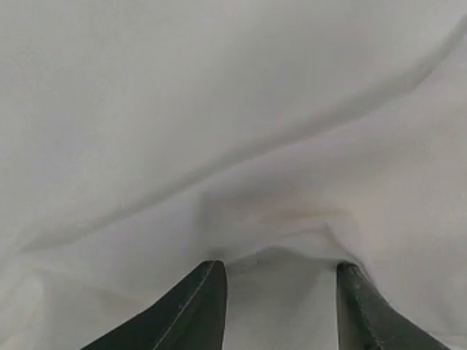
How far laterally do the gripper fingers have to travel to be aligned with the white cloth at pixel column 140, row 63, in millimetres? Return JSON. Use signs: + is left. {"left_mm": 40}
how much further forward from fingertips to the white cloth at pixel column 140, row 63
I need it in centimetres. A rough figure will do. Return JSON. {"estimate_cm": 5}
